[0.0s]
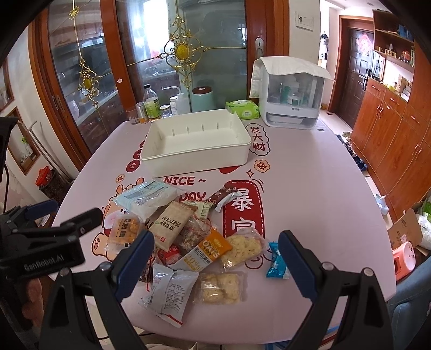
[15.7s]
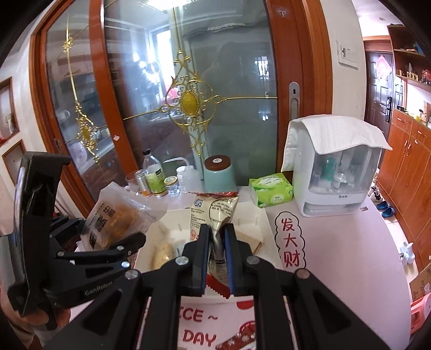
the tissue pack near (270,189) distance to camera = 49 cm
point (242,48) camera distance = 37 cm
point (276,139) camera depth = 54 cm
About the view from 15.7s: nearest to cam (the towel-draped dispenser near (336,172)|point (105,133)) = The towel-draped dispenser near (336,172)
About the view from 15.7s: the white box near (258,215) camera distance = 44 cm
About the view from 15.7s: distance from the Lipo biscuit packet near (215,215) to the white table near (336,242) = 44 cm
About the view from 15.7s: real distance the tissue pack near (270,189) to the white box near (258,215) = 10 cm
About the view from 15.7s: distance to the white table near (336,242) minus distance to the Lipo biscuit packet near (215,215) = 24 cm
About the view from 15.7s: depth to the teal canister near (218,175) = 51 cm
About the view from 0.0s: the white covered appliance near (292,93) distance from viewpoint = 51 cm
